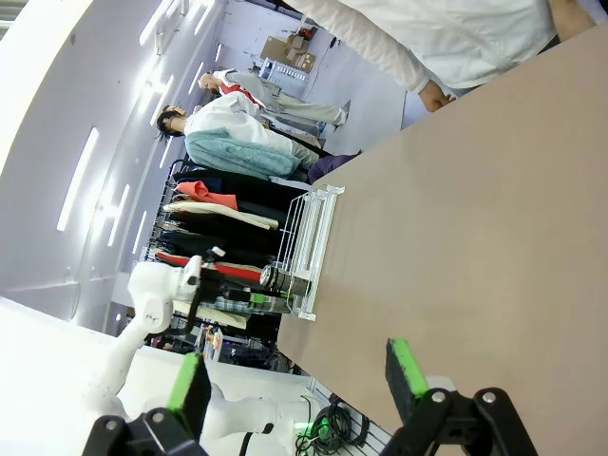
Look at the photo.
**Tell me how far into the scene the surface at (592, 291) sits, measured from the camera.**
11.2 inches.

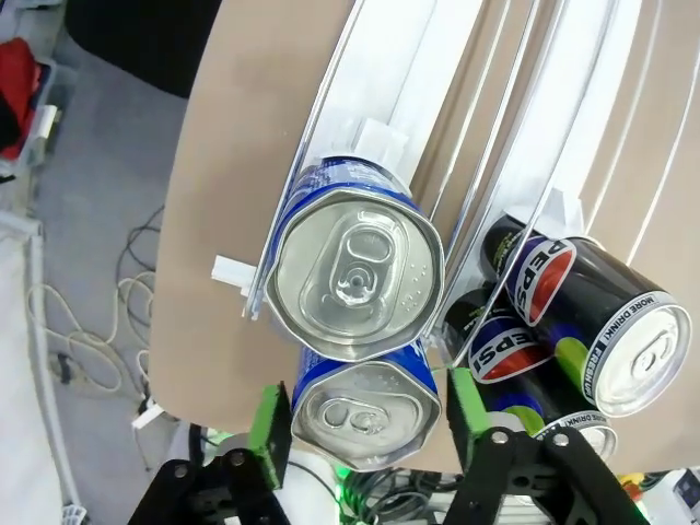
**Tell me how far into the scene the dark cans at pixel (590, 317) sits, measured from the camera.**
5.4 inches.

